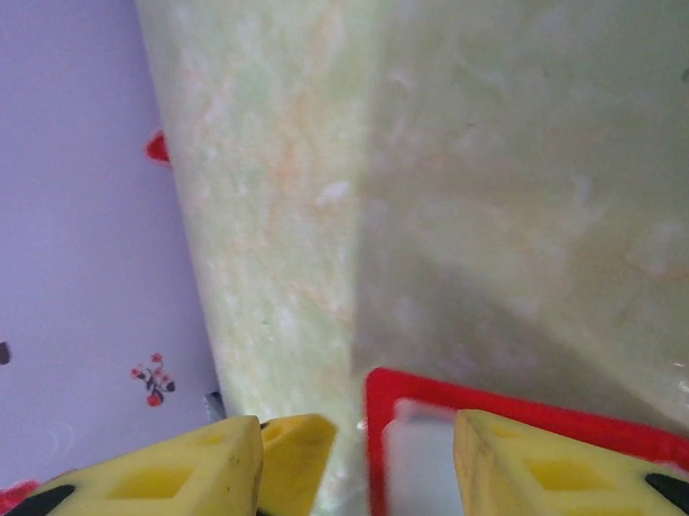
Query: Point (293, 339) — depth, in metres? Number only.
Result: 0.272
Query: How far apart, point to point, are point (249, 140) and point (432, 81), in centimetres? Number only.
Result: 14.9
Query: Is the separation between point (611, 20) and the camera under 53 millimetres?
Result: No.
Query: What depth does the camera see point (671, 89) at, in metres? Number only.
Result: 0.082
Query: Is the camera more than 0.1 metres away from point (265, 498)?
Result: Yes.
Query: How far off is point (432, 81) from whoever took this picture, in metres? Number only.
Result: 0.130
